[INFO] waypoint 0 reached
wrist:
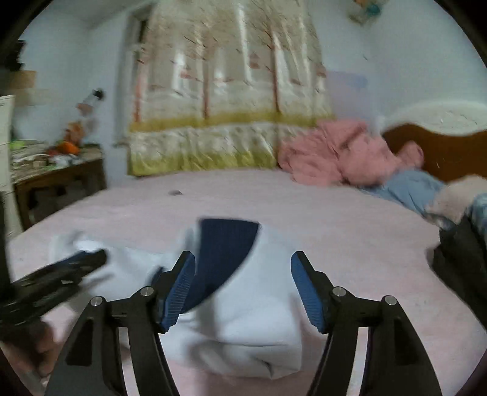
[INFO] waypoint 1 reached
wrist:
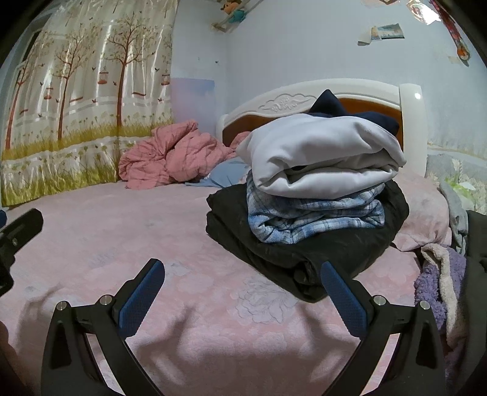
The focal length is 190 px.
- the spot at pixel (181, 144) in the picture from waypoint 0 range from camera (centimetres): 128.0
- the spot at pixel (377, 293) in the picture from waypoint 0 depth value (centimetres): 20.5
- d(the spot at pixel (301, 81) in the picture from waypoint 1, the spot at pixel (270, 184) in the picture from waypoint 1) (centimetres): 103.0
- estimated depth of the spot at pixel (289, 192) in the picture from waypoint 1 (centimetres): 17.3
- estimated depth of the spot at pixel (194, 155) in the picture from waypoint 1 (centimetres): 90.5
